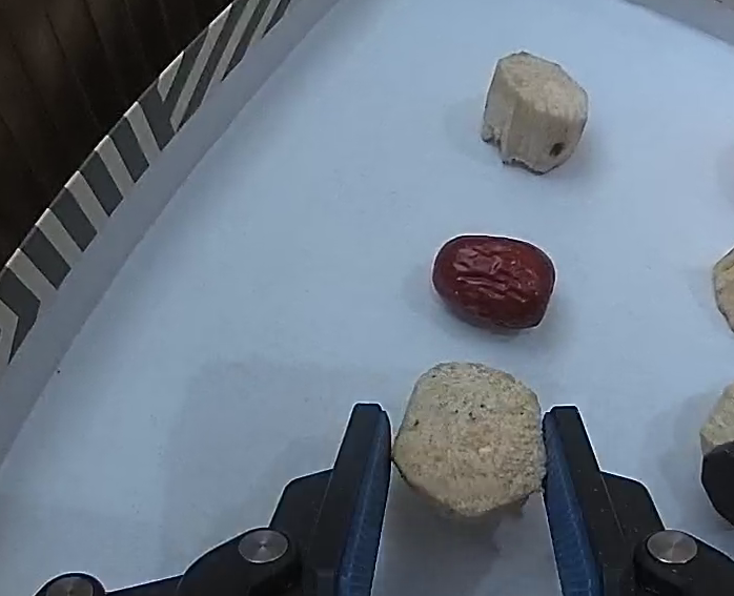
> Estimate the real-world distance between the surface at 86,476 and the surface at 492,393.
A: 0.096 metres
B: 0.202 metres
A
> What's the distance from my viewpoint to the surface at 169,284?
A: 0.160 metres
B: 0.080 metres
A
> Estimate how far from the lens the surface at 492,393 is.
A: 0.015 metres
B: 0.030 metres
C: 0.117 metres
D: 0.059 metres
C
